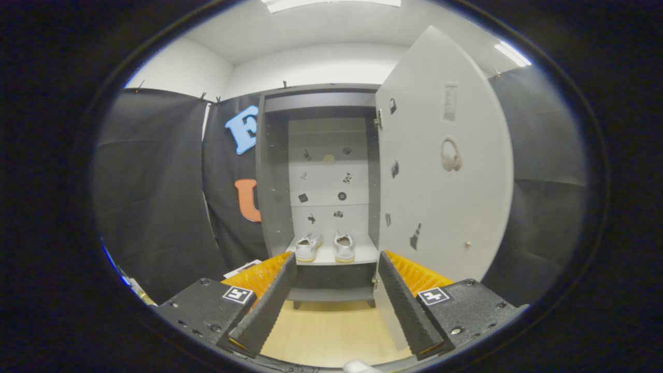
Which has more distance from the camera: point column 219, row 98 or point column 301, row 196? point column 219, row 98
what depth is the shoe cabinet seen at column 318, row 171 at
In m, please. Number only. 0.725
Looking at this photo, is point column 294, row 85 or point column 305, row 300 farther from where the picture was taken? point column 294, row 85
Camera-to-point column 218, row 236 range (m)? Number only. 0.917
